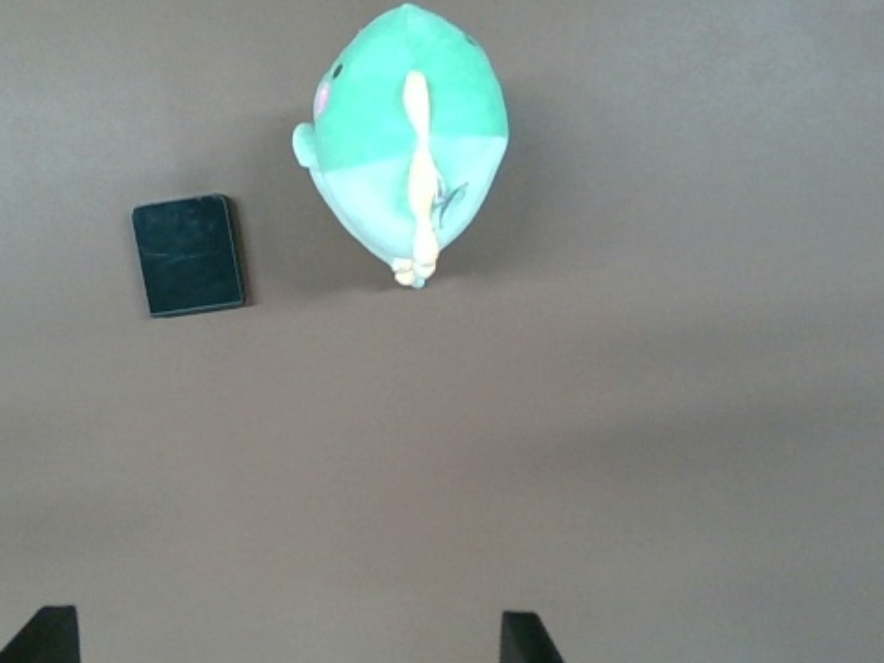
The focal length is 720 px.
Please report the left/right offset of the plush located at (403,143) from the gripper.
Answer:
41 mm to the right.
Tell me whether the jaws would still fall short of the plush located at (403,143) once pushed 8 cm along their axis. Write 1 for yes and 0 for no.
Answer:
1
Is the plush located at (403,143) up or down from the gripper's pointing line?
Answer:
Up.
